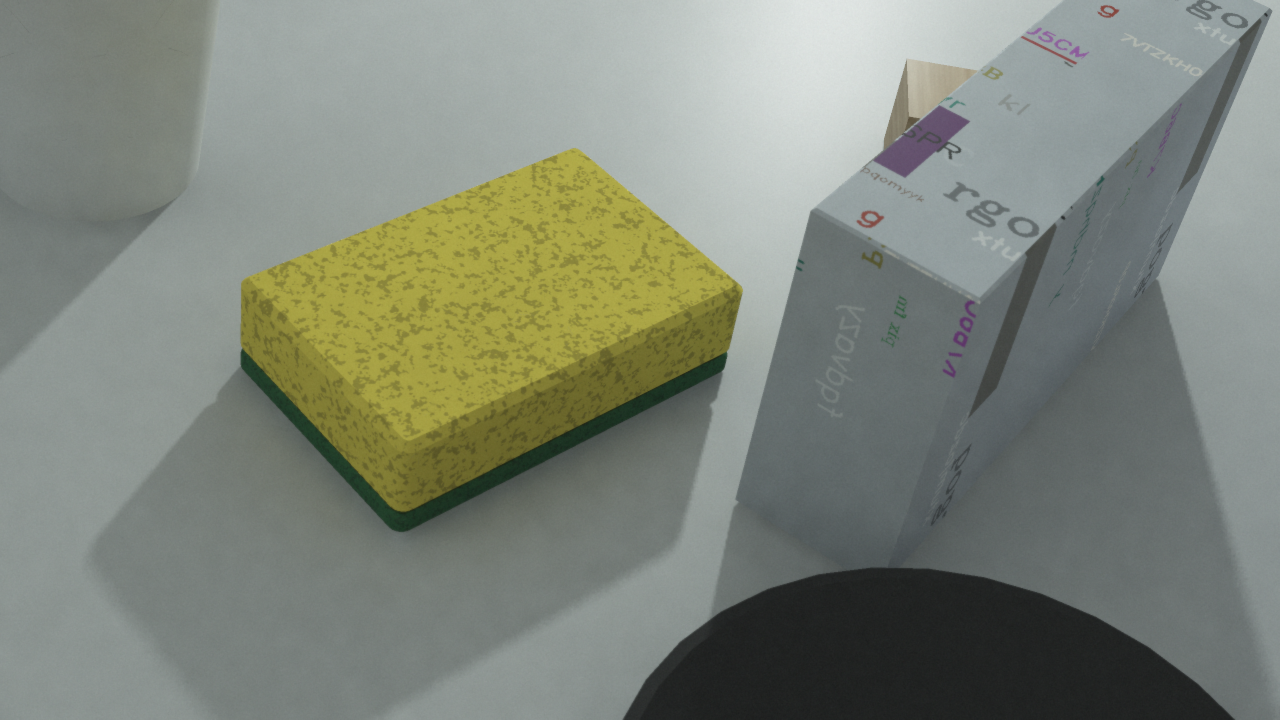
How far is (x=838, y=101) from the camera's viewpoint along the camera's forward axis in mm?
595

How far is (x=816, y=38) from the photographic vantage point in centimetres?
62.0

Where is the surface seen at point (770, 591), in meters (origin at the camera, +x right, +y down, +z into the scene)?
(0.028, 0.050, 0.415)

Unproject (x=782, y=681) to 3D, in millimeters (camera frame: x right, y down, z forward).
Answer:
(30, 68, 410)

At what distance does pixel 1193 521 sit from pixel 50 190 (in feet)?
0.995

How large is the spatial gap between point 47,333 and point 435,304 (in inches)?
3.88

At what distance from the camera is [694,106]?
0.582 m

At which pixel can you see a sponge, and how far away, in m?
(484, 333), 0.452 m

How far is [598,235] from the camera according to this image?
19.09 inches

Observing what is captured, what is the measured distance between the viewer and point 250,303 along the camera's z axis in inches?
17.87

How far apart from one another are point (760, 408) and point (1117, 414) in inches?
4.64

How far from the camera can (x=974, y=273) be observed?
395 millimetres

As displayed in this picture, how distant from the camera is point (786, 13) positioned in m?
0.628

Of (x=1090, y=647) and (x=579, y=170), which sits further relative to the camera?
(x=579, y=170)

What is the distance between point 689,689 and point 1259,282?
25.2 centimetres

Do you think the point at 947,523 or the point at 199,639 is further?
the point at 947,523

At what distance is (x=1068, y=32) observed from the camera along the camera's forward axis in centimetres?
46.9

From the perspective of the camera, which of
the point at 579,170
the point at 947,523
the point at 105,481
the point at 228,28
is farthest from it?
the point at 228,28
